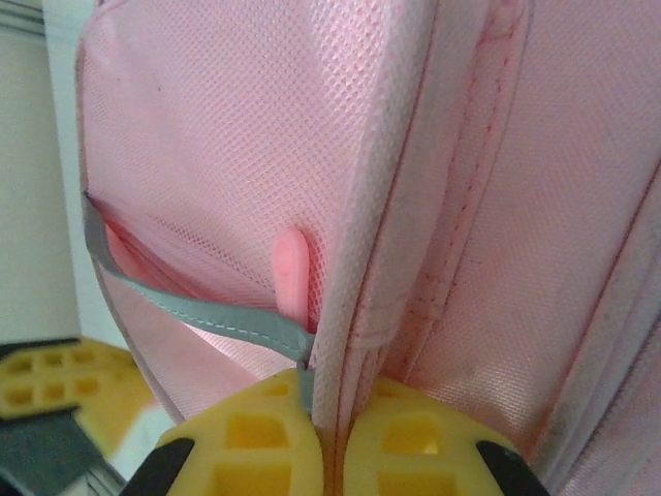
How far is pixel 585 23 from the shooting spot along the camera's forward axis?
7.1 cm

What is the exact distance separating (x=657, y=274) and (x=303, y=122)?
7.2cm

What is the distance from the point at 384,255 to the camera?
6.6 cm

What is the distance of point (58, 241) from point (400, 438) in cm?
75.8

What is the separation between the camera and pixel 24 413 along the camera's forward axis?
0.158 meters

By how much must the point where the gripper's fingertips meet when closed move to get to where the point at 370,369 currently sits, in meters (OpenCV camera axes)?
(0.006, -0.012, -0.021)

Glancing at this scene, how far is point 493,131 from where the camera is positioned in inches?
2.99

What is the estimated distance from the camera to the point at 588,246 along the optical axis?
77 millimetres

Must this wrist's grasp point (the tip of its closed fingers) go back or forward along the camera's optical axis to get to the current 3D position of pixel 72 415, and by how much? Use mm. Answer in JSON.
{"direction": "forward", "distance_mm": 68}

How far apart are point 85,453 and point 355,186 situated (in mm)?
182

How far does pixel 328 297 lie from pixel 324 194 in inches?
0.83

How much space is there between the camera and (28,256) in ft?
2.099

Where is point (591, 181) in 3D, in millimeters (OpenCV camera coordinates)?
(49, -12, 75)

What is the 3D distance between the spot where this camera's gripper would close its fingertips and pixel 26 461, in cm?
14.6

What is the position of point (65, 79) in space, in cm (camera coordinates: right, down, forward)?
(-36.3, -23.3, 55.4)

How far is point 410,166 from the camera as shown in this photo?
0.063 meters

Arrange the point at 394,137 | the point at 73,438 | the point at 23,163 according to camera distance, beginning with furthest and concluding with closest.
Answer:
1. the point at 23,163
2. the point at 73,438
3. the point at 394,137

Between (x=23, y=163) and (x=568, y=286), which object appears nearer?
(x=568, y=286)

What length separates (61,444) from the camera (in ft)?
0.539

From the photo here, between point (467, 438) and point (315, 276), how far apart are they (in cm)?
3.9

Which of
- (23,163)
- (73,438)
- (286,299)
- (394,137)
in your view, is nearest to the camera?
(394,137)

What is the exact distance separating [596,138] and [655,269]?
0.026 m

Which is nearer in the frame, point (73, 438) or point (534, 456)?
point (534, 456)

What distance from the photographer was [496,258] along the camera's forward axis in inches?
3.27

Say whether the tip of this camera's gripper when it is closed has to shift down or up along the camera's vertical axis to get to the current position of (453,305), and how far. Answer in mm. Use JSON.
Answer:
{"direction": "up", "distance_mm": 21}

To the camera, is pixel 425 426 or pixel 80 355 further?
pixel 80 355

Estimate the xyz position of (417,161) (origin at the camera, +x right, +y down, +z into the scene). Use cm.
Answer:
(1.4, -1.4, 6.4)
